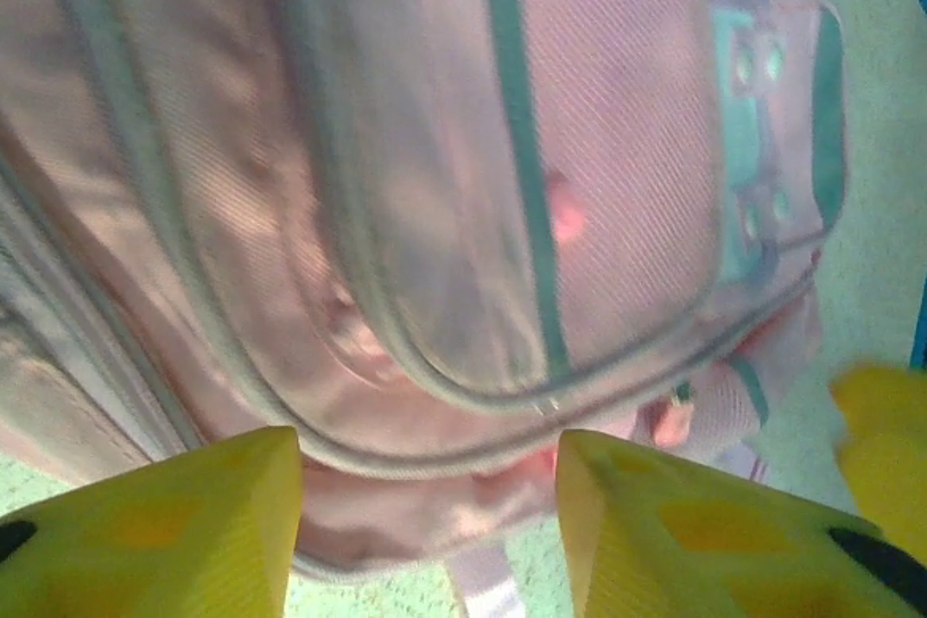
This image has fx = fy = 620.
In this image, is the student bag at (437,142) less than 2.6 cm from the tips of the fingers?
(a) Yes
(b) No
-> b
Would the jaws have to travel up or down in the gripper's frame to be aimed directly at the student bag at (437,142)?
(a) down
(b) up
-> b
